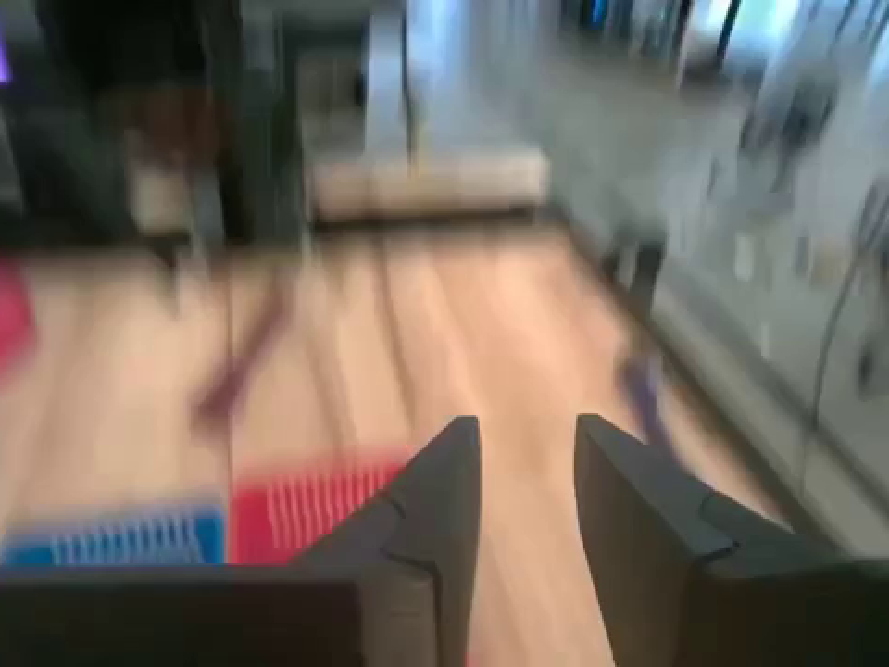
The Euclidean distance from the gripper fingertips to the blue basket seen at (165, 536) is 31 centimeters.
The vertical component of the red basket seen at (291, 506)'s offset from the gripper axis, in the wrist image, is 17 centimeters down.
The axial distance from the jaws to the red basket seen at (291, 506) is 21 centimeters.
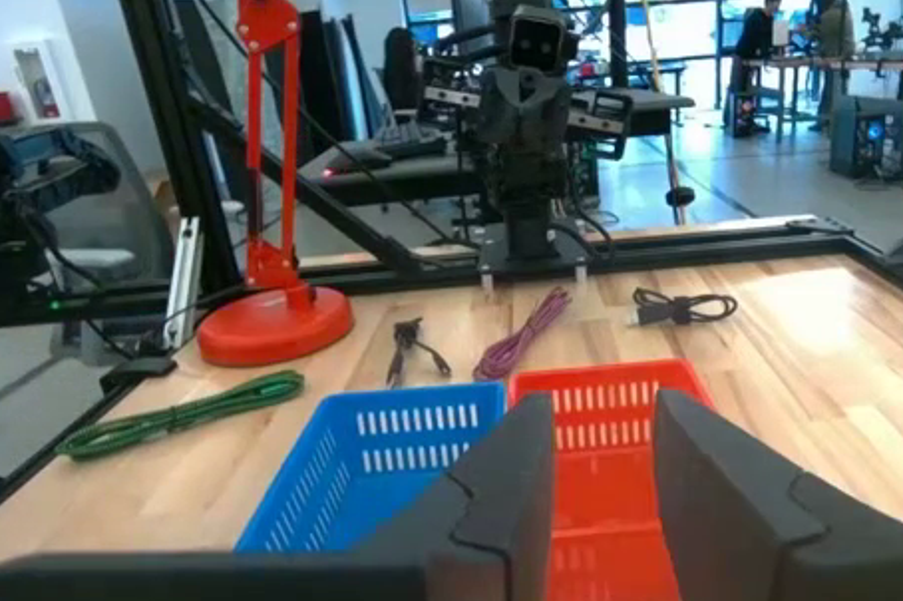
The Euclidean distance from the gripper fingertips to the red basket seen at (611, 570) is 21 centimeters.
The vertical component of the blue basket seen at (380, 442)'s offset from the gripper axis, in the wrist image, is 16 centimeters down.
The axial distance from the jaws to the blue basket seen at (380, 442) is 25 centimeters.
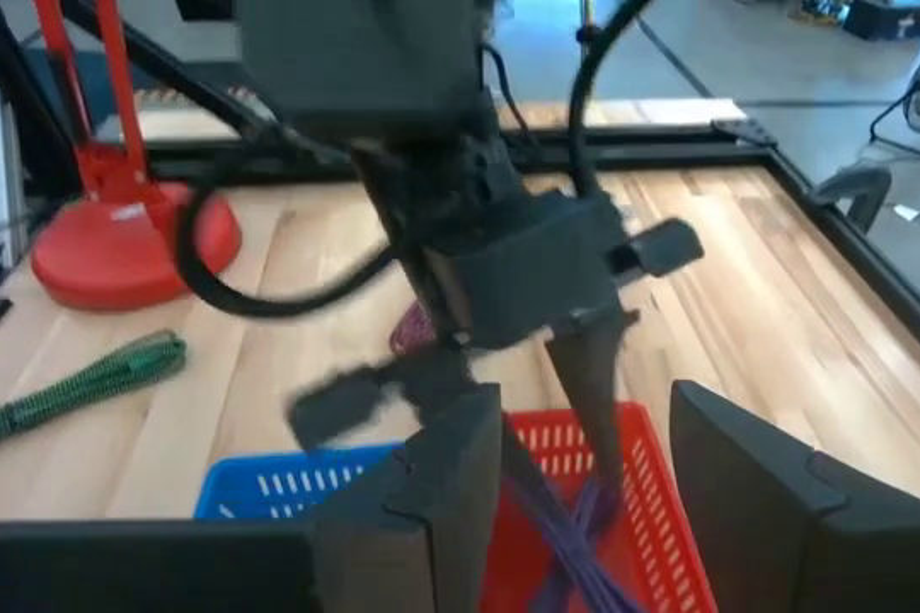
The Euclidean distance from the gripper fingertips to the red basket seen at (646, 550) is 22 centimeters.
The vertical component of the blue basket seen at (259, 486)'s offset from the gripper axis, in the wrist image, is 13 centimeters down.
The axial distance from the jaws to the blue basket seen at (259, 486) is 14 centimeters.
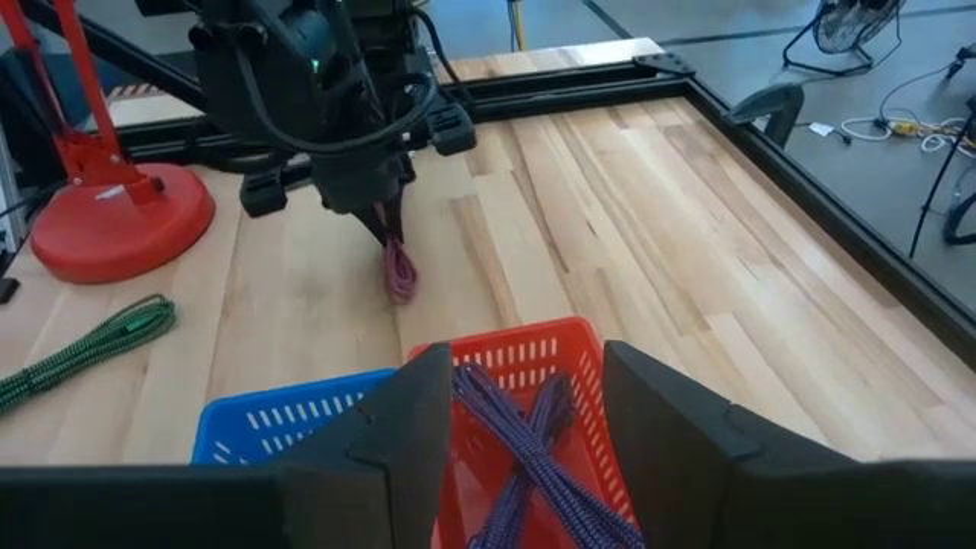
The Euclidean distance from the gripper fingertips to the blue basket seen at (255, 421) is 24 centimeters.
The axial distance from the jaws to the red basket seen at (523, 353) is 18 centimeters.
